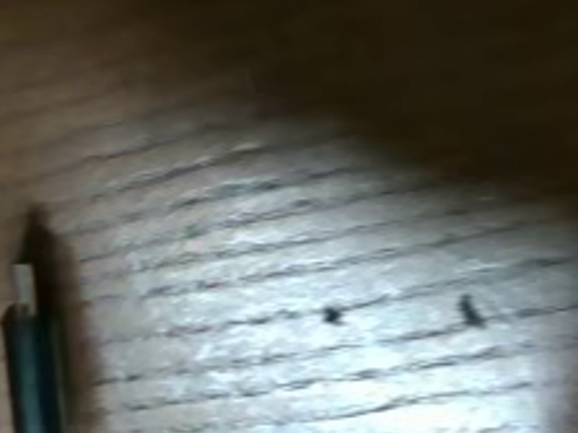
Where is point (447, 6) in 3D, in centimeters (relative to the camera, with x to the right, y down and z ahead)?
(1.4, -1.9, 8.5)

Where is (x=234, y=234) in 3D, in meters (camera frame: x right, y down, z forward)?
(-0.006, 0.002, 0.095)

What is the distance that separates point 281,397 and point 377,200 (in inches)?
1.10

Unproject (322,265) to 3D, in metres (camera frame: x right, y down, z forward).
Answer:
(0.003, 0.006, 0.096)

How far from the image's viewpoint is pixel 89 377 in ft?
0.341

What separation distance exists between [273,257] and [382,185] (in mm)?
14

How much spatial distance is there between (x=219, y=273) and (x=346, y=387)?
2.1 centimetres

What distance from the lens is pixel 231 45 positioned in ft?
0.287

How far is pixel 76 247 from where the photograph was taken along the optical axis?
97mm

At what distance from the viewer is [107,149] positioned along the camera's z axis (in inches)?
3.63

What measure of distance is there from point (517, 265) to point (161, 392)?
0.044 m

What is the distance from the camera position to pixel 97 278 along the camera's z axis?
0.098 m

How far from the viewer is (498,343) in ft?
0.318

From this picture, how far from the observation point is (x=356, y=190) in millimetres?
92

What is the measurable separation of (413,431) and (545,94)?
0.042 m

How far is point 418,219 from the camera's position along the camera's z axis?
0.302ft

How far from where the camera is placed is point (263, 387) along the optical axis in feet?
0.336
